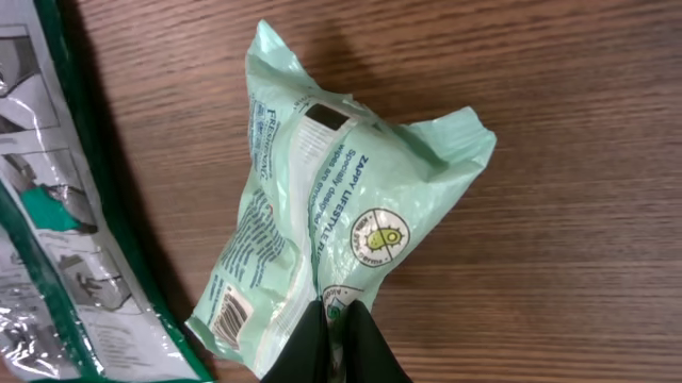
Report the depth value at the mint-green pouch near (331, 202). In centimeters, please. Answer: 8.7
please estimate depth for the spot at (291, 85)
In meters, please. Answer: 0.100
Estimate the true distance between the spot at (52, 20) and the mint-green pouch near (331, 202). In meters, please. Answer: 0.138
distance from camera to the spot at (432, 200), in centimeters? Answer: 8.2
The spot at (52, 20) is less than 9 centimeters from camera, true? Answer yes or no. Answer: No.
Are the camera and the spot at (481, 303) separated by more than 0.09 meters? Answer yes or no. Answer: Yes.
